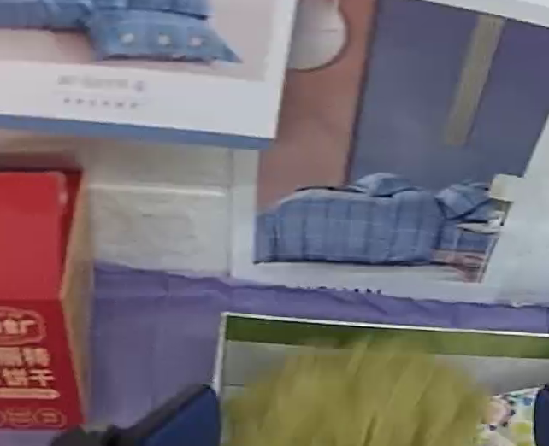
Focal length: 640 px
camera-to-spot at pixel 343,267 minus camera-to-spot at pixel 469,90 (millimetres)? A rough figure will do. Approx. 107 millimetres.
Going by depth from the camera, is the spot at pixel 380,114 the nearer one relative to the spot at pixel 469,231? Yes.
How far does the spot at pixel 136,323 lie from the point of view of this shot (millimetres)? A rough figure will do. Approx. 434 millimetres.
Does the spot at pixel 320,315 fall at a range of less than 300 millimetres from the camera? No.
